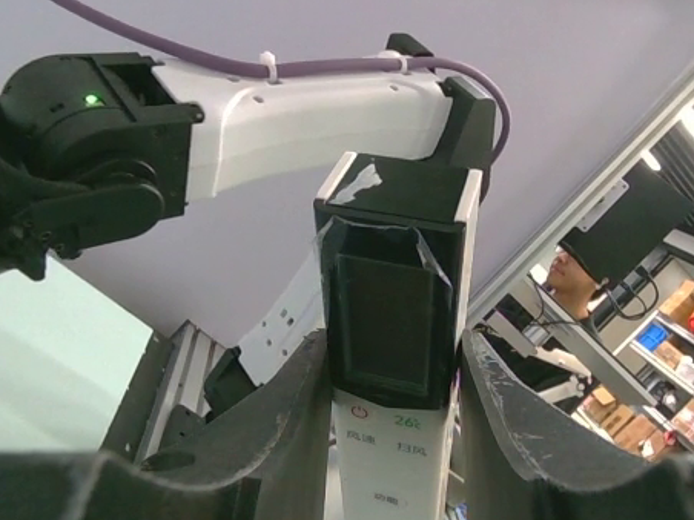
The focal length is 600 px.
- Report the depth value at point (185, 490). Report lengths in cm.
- Roughly 4.7 centimetres from the viewpoint.
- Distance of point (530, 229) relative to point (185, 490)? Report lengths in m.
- About 0.906 metres.
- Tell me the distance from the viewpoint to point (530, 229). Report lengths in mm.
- 901 millimetres.
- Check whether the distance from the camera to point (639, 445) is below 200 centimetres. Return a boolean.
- False
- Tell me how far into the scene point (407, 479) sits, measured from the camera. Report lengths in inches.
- About 6.1 inches.
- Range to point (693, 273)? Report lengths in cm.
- I'd estimate 452.2 centimetres.
